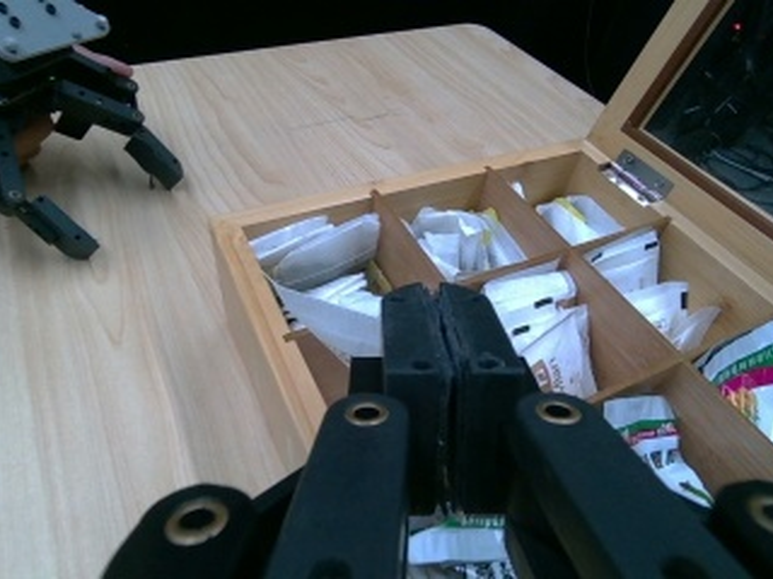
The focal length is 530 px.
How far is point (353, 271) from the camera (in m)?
0.271
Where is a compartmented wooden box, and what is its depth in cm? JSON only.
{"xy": [757, 271], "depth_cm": 25.0}
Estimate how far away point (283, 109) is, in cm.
45.2
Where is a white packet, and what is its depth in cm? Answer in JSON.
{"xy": [766, 367], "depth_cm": 22.3}
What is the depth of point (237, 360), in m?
0.276
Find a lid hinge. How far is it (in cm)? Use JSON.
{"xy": [629, 172], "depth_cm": 30.0}
